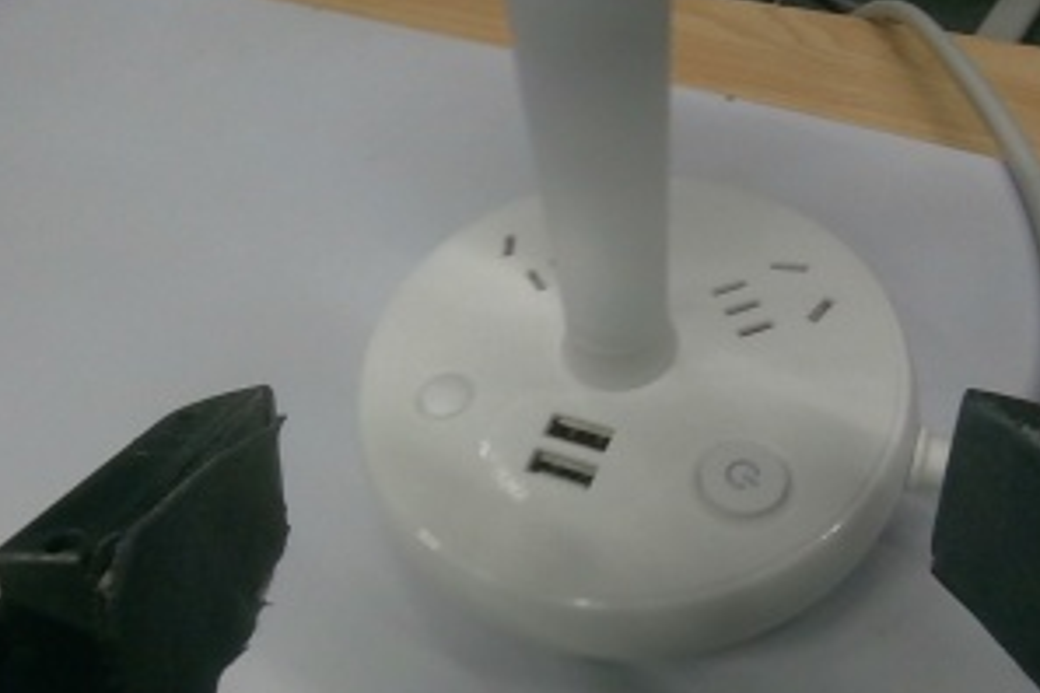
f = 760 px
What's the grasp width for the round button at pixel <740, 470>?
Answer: 1.5 centimetres.
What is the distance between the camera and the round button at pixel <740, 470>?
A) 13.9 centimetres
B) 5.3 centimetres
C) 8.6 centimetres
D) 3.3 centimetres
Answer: A
